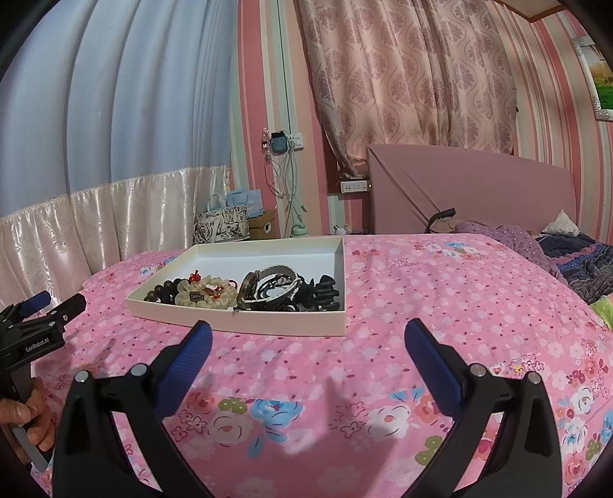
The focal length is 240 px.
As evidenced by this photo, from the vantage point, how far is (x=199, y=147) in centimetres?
84.1

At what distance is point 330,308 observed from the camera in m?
0.269

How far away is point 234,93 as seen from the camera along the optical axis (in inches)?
43.24

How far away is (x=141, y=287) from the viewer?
12.61 inches

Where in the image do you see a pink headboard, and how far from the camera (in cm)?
(471,191), 107.5 cm

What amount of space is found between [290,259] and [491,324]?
1.159 feet

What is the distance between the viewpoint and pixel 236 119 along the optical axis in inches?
45.63

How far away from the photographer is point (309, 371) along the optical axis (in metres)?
0.199

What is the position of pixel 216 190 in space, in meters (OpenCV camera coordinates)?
(-0.506, -0.337, 1.224)

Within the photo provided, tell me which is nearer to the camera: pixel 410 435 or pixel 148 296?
pixel 410 435

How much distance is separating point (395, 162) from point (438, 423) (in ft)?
3.935

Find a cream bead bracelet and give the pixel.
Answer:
[207,292]

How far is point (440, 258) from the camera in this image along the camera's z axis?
1.206 feet

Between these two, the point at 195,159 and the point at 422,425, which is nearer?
the point at 422,425

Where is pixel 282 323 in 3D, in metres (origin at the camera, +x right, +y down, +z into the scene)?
(-0.026, 0.077, 0.244)

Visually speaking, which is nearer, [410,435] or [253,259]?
[410,435]

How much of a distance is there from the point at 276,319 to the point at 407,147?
1.197 m

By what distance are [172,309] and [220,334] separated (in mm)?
75

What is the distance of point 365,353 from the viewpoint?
0.696 ft
